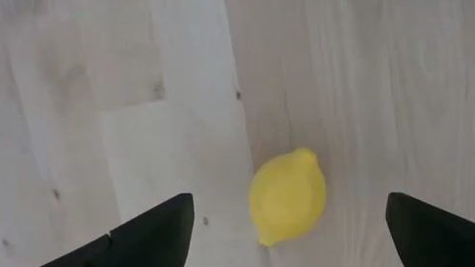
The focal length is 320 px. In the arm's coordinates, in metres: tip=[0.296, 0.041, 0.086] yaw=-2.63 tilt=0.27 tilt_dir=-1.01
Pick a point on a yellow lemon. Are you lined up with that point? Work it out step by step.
Yellow lemon: pixel (286, 189)
Going straight down, the gripper lands at: (286, 183)
Offset right in the image ≈ -0.001 m
Offset up in the image ≈ -0.003 m
Image right, in the arm's axes = (cos(yaw), sin(yaw)) = (cos(-2.63), sin(-2.63)) = (-0.872, -0.490)
Image up, in the arm's axes = (-sin(yaw), cos(yaw)) = (0.490, -0.872)
Move = offset right × image right + offset up × image up = -0.001 × (-0.872, -0.490) + (-0.003) × (0.490, -0.872) = (-0.001, 0.003) m
Target = tip + move = (0.296, 0.041) + (-0.001, 0.003) = (0.295, 0.044) m
Distance to move = √((-0.001)² + 0.003²) = 0.003 m
Lined up (within 0.02 m)? 0.003 < 0.02, so yes
